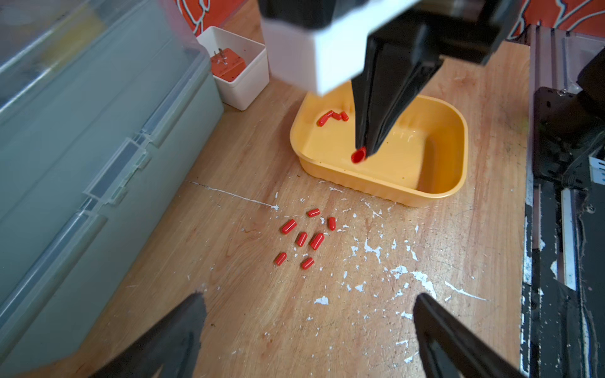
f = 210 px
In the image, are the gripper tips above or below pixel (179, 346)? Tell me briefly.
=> In the image, the gripper tips are above pixel (179, 346).
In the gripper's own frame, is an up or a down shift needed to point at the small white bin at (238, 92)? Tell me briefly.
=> Move the gripper up.
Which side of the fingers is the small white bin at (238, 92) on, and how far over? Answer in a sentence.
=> Compared with the fingertips, the small white bin at (238, 92) sits off to the side by 12.1 cm left.
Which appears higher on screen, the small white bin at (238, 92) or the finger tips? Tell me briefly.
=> The small white bin at (238, 92) is higher in the picture.
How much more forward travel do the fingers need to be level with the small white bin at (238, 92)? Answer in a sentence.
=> The forward distance from the fingertips along the approach axis to the small white bin at (238, 92) is 34.4 cm.
